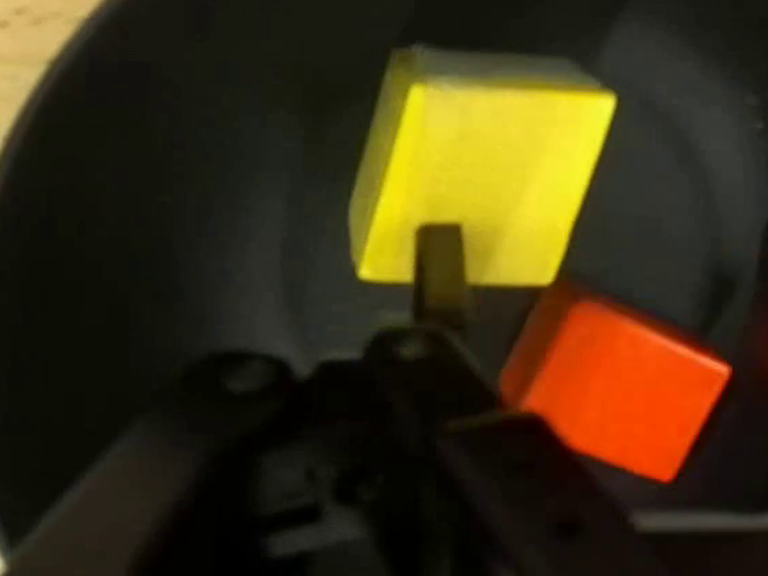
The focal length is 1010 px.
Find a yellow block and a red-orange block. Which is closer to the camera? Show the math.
Yellow block: at (491, 122), depth ≈ 15.7 cm
Red-orange block: at (606, 373), depth ≈ 19.8 cm
Comparison: 15.7 < 19.8
Answer: yellow block
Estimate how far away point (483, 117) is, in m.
0.156
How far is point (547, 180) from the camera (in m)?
0.161
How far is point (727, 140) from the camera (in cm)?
19.9
